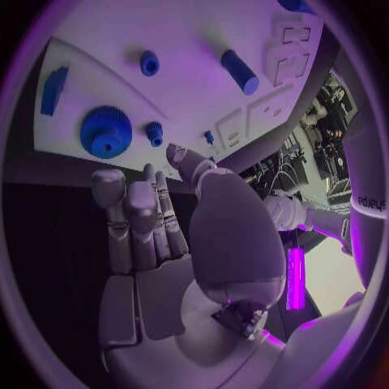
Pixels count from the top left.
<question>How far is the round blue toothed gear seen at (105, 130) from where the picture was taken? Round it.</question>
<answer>Its depth is about 8 cm.</answer>
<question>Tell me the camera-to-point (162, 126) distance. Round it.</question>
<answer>It's about 14 cm away.</answer>
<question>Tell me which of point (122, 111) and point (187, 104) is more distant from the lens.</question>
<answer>Point (187, 104), by depth.</answer>
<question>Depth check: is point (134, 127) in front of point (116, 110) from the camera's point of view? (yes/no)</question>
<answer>No.</answer>
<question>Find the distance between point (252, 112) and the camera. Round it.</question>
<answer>It's about 16 cm away.</answer>
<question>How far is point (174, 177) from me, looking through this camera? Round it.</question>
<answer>Depth: 31 cm.</answer>
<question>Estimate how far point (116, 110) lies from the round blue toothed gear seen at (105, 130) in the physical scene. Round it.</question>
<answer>Roughly 2 cm.</answer>
